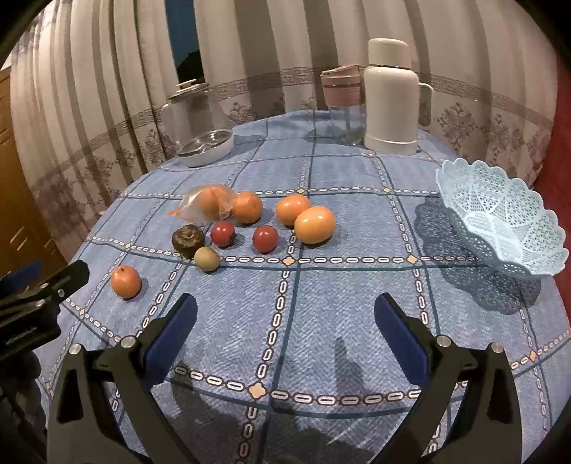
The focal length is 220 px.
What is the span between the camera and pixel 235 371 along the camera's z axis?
0.137 meters

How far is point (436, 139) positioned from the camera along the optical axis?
17.31 inches

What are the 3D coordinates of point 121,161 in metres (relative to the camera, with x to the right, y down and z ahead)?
(-0.690, -0.310, 0.709)

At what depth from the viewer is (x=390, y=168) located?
1.079 ft

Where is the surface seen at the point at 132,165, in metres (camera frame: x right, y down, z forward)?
(-0.584, -0.264, 0.673)

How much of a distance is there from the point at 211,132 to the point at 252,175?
0.261 meters

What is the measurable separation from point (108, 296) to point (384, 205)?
37.6 cm

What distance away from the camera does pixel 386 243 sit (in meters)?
0.215

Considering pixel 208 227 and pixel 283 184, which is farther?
pixel 283 184

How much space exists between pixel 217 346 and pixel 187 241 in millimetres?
130

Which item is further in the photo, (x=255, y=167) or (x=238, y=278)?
(x=255, y=167)

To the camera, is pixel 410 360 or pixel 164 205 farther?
pixel 164 205

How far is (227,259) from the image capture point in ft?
0.770

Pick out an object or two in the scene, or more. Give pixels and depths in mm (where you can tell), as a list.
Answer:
- light-blue lattice basket [500,221]
- dark mangosteen [187,238]: 241 mm
- bagged orange [209,203]: 265 mm

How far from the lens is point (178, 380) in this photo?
0.426 ft

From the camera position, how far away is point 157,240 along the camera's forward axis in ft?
0.915

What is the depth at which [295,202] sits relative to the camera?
0.798 feet

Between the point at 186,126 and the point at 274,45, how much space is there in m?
0.341
